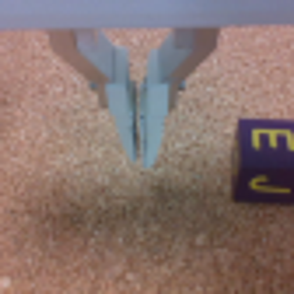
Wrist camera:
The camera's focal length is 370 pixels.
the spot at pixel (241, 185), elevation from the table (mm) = 18
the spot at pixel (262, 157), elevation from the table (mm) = 34
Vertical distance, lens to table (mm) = 185
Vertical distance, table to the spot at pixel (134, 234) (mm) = 0
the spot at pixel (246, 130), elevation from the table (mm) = 35
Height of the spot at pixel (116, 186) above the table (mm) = 0
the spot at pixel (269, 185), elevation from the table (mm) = 20
